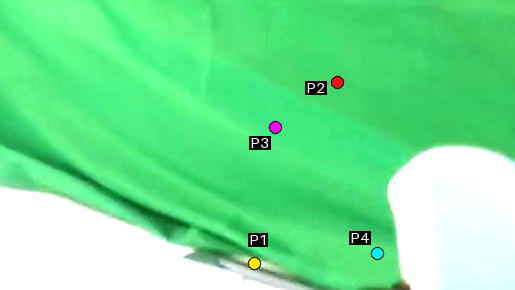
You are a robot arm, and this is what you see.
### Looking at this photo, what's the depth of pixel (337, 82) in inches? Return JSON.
{"result_in": 17.6}

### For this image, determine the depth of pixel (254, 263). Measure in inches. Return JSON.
{"result_in": 19.8}

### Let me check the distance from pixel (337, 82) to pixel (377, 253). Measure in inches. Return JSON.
{"result_in": 3.5}

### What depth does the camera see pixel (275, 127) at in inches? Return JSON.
{"result_in": 18.6}

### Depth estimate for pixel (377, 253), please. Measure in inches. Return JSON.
{"result_in": 18.3}

